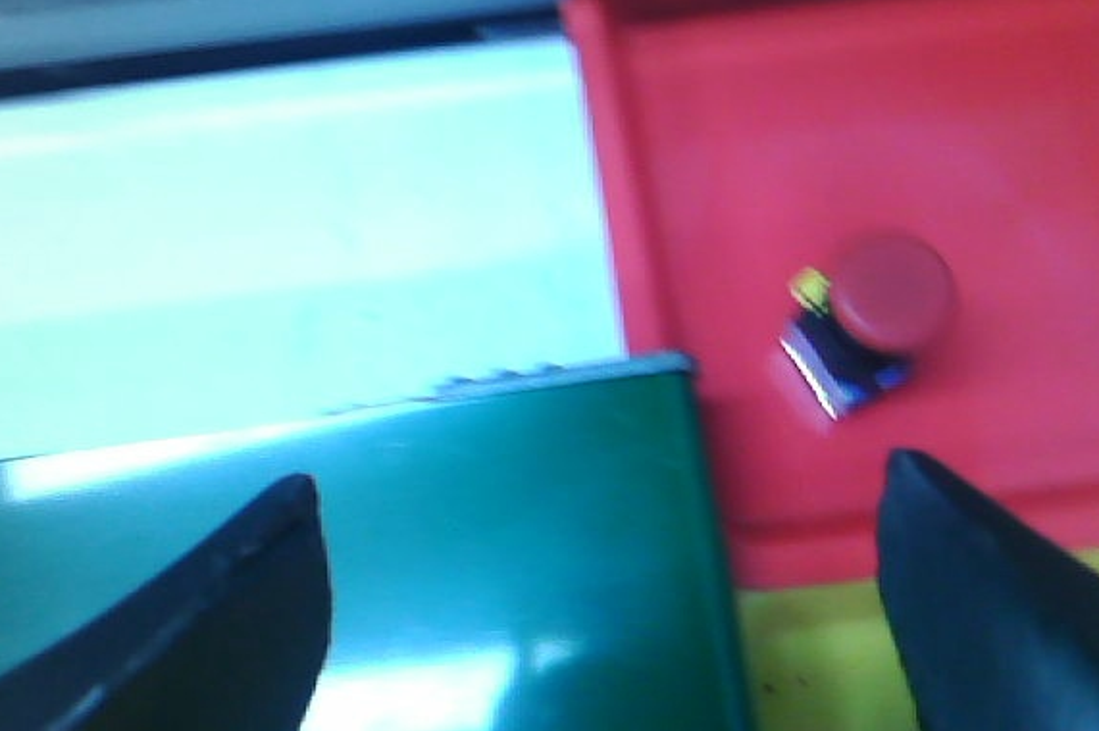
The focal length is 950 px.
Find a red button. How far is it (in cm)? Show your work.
Pixel: (892, 285)
Edges: (830, 293), (955, 293)
Span in pixels = 955 - 830 = 125 px
Actual span ≈ 3.7 cm
Distance from the camera = focal length × actual span / span in pixels = 950 × 3.7 / 125 = 28.1 cm
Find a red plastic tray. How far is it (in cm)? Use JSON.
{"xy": [805, 93], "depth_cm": 40.7}
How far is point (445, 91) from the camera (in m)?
0.412
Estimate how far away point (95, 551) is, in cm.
26.9
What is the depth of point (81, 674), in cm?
7.3
